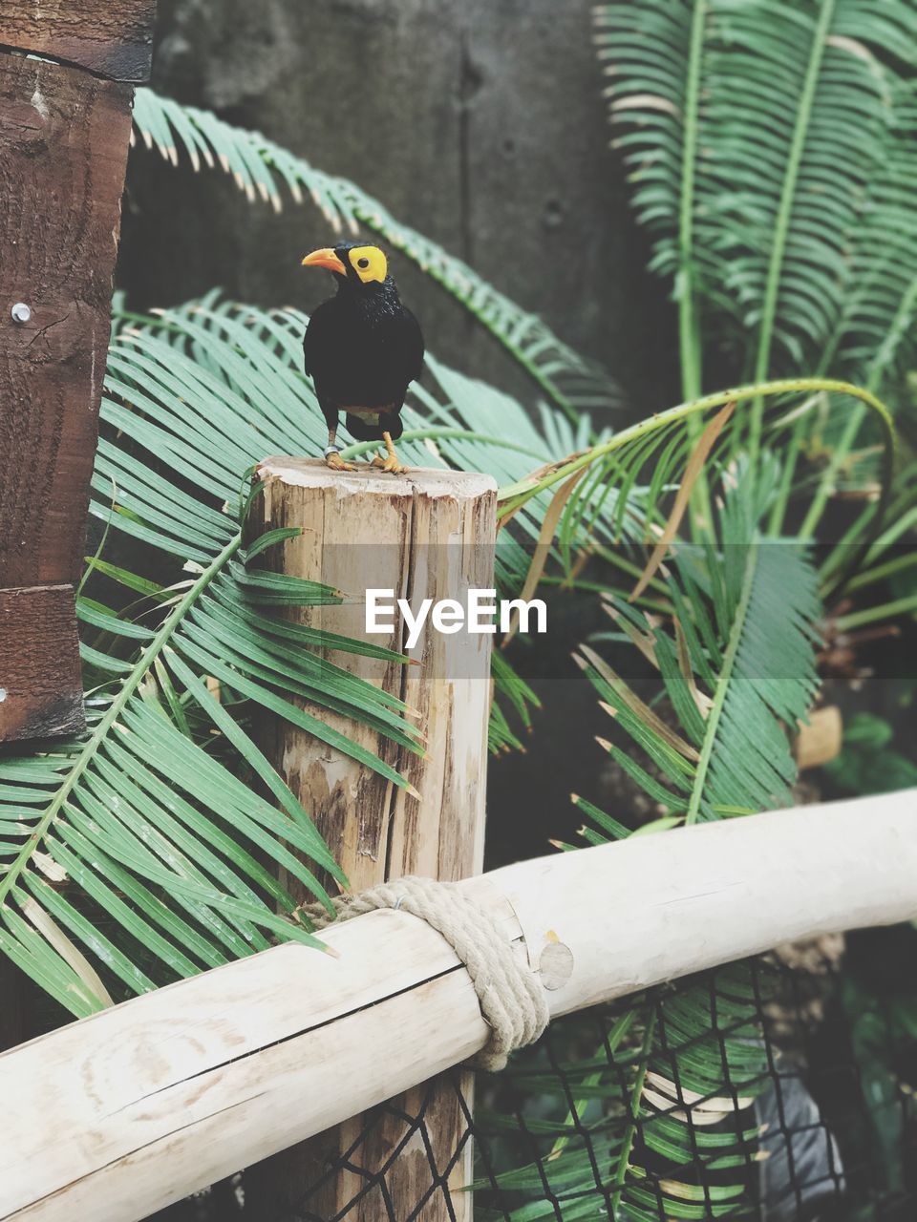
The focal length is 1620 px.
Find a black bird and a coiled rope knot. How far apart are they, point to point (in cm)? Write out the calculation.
Black bird: pixel (361, 352), depth ≈ 134.0 cm
Coiled rope knot: pixel (475, 951), depth ≈ 128.1 cm
Difference across the image ≈ 49.2 cm
Depth difference = 134.0 − 128.1 = 5.9 cm
Straight-line distance = √(difference across the image² + depth difference²) = √(49.2² + 5.9²) = 49.6 cm
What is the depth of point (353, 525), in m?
1.339
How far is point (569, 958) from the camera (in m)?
1.329
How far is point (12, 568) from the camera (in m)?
1.293
